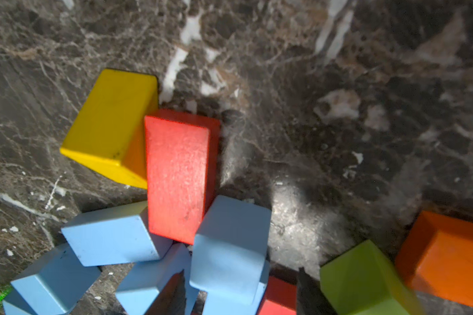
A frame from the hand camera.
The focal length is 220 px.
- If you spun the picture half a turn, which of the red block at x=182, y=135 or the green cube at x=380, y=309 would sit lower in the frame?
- The red block.
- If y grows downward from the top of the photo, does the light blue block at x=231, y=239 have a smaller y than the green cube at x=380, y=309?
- Yes.
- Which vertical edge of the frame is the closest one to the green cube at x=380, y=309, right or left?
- Right.
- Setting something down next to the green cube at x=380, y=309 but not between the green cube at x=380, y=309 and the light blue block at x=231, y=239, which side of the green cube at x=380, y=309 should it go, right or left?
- Right.
